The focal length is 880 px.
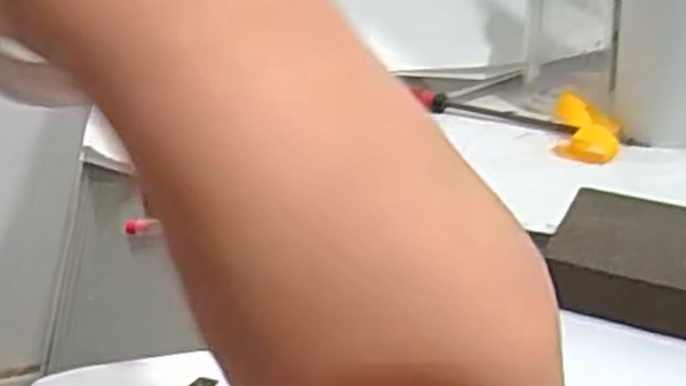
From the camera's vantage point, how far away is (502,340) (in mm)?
182

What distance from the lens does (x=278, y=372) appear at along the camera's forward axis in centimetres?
17.8

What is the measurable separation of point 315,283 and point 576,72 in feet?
1.598

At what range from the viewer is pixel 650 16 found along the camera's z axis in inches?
21.35

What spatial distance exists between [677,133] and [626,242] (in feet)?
0.661

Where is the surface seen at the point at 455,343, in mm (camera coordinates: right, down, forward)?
(23, 30, 179)

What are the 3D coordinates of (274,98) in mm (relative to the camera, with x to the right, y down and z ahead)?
(-13, -18, 172)

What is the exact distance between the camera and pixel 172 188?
171mm

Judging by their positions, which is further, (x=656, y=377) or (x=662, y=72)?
(x=662, y=72)

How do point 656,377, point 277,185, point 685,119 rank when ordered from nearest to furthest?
point 277,185 → point 656,377 → point 685,119

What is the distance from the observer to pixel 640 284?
1.194ft

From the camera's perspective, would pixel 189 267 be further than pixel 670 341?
No

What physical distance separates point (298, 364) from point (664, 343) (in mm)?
236

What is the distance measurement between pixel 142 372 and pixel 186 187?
20.7 centimetres

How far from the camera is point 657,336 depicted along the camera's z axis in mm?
367

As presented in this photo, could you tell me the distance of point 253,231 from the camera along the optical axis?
0.170m

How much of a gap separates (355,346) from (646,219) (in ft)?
0.880

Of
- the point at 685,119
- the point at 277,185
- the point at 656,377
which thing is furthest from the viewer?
the point at 685,119

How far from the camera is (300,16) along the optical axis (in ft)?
0.604

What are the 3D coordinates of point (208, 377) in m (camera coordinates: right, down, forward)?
(-0.053, 0.073, 0.359)

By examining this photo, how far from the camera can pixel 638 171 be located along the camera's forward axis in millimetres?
504

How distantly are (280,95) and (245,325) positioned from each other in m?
0.045

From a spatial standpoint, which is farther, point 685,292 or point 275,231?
point 685,292
